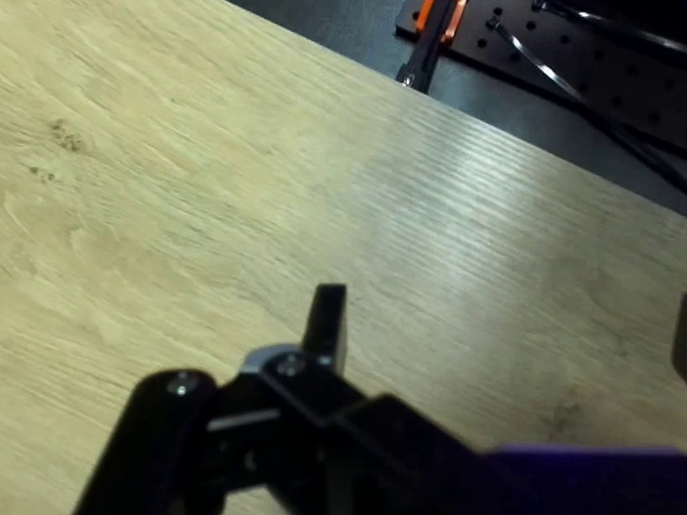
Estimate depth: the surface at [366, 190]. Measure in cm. 35.1 cm
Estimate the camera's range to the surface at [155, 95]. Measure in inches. 14.8 in
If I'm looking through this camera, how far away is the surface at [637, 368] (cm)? 31.7 cm
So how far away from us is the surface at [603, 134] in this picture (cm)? 41.1 cm
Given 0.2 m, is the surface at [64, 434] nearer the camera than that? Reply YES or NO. NO
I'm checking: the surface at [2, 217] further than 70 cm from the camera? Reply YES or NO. NO
